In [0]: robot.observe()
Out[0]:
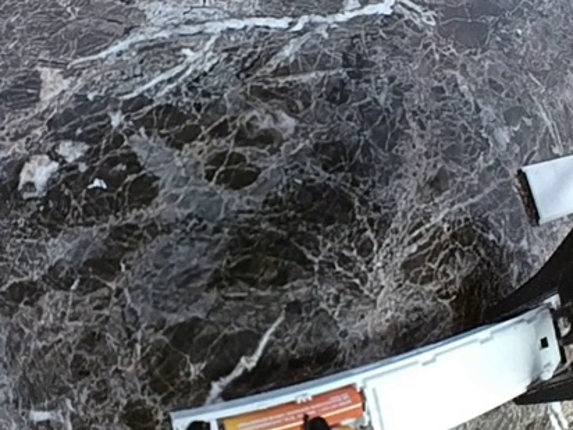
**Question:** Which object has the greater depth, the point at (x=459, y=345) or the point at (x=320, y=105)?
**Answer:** the point at (x=320, y=105)

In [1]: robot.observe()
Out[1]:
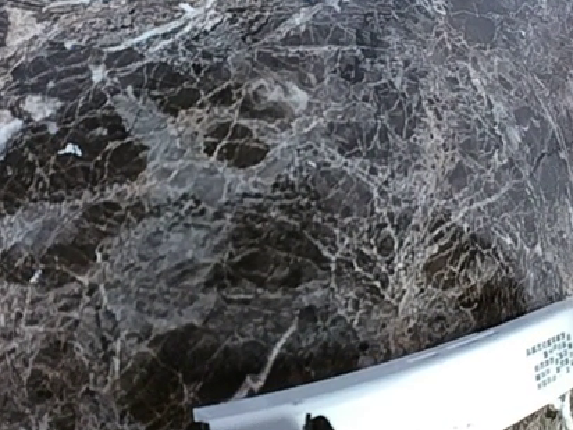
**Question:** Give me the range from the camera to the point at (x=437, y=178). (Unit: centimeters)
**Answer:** 17.0 cm

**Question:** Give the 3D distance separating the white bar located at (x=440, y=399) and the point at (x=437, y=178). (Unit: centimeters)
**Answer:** 8.3 cm

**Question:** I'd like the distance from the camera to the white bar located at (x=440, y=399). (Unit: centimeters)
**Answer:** 11.6 cm

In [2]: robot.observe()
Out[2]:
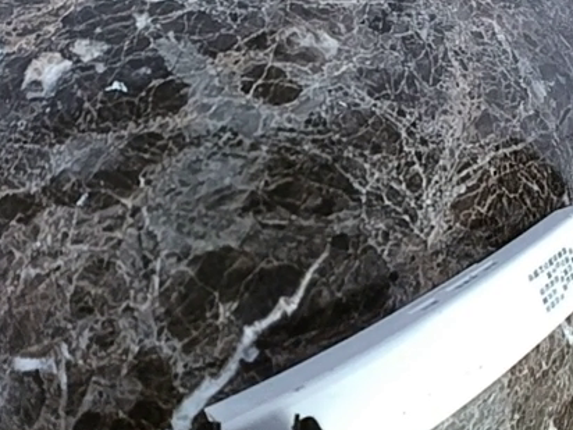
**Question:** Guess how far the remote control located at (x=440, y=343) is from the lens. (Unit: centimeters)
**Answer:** 11.7 cm

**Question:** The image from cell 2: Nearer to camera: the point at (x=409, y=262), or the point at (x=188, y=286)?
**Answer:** the point at (x=188, y=286)

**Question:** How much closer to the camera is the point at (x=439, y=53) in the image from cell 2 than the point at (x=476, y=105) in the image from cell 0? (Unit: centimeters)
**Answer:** 3.7 cm

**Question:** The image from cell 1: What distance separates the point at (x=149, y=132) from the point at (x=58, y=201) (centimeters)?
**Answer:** 3.2 cm

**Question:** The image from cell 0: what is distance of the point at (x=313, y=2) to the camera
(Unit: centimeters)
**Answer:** 20.0 cm

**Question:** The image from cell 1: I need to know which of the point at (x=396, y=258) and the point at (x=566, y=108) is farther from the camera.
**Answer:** the point at (x=566, y=108)

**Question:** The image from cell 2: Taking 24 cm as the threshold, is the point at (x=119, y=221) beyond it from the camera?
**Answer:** nope

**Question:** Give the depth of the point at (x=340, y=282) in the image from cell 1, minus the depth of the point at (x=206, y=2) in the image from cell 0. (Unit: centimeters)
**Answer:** -4.2 cm

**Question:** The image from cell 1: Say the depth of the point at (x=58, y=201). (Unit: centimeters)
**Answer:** 11.4 cm

